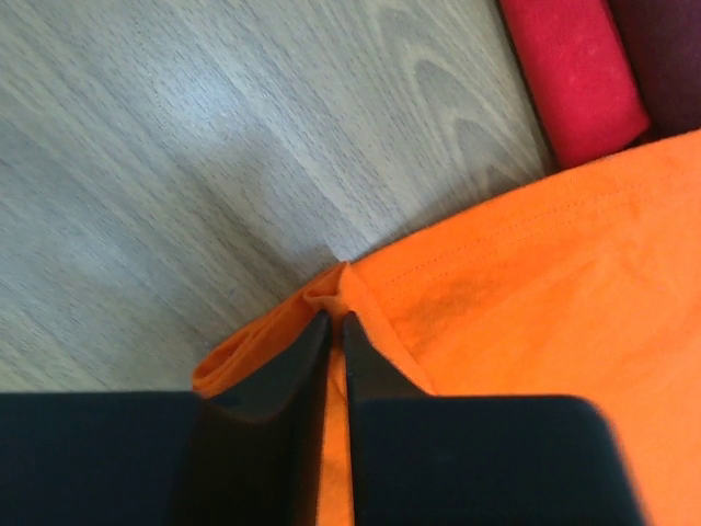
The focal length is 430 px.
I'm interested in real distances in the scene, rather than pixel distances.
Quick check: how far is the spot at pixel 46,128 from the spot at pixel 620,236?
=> 22.1 centimetres
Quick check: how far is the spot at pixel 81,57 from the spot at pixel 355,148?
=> 8.9 centimetres
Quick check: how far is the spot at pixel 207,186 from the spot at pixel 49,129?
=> 4.7 centimetres
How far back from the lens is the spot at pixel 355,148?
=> The depth is 15.5 centimetres.
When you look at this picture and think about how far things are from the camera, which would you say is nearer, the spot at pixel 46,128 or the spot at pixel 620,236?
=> Looks like the spot at pixel 46,128.
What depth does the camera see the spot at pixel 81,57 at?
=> The depth is 12.6 centimetres.
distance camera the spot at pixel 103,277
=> About 13.9 centimetres.
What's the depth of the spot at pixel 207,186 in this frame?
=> I'd estimate 14.3 centimetres.
